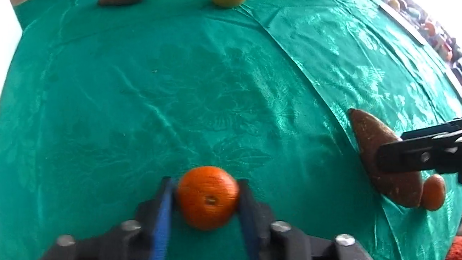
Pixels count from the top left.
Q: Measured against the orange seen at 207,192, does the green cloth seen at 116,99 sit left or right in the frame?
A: Left.
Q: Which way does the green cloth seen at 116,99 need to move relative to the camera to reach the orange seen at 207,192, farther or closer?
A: Closer.
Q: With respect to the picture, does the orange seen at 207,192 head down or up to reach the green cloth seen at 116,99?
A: Up.
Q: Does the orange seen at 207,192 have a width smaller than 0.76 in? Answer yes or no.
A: No.
